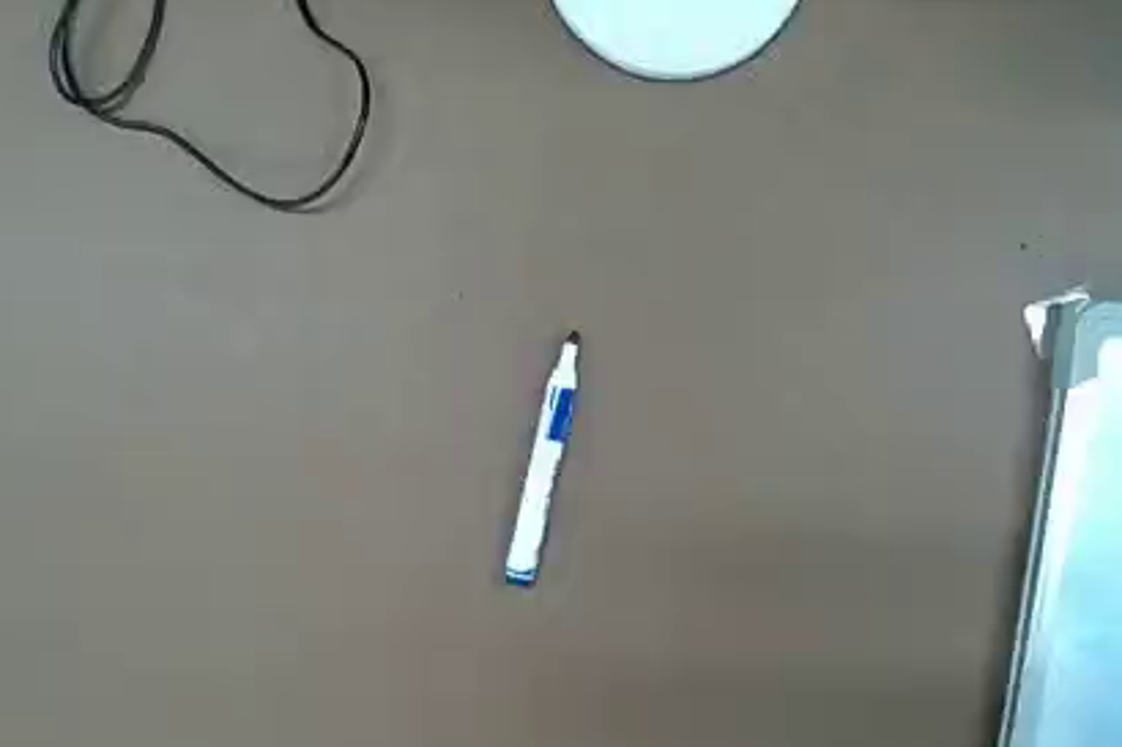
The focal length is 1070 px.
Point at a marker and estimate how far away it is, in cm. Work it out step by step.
Location: (562, 384)
Edges: (517, 585), (575, 331)
Apparent size = √((575 - 517)² + (585 - 331)²) = 261 px
Physical size ≈ 13.6 cm
Depth = focal length · physical size / apparent size = 1070 · 13.6 / 261 = 55.8 cm
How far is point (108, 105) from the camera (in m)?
0.541
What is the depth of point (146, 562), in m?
0.568
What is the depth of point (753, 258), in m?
0.556
